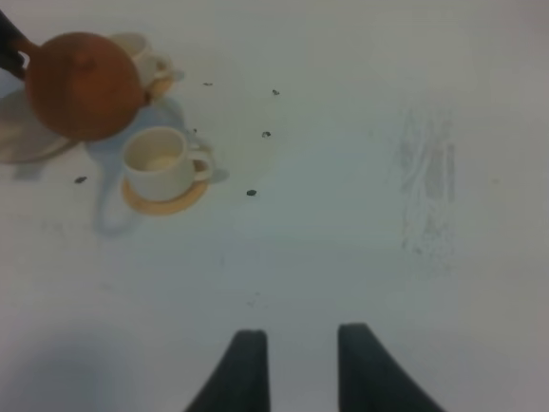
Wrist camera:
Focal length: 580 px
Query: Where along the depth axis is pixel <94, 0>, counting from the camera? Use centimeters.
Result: 71.7 centimeters
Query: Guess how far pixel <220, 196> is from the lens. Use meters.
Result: 0.481 meters
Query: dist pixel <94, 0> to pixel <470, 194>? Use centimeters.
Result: 51.7 centimeters
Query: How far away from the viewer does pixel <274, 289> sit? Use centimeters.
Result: 41.6 centimeters
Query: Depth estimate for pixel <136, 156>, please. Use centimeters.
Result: 47.9 centimeters
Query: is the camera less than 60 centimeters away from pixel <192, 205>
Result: yes
